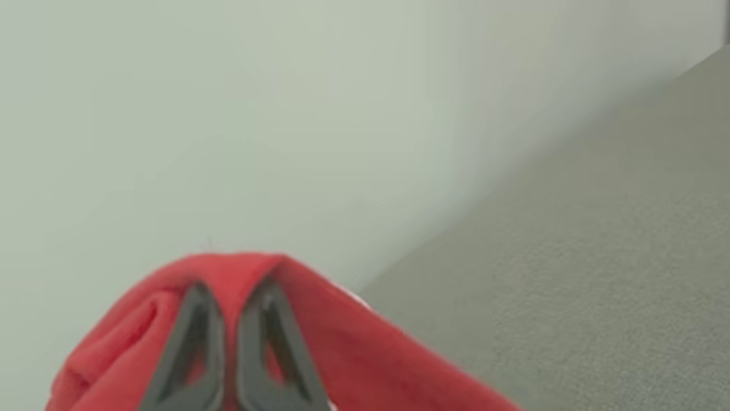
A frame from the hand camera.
From this vantage point, how far off is the spot at pixel (353, 143), in inches? Answer in JSON.
Answer: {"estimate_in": 28}
What distance separates the spot at pixel (56, 274) from the camera, in inches? Answer in JSON.
Answer: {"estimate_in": 22}
In this picture, how far from the camera is the spot at pixel (460, 242), in inches? Answer in JSON.
Answer: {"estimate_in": 29}
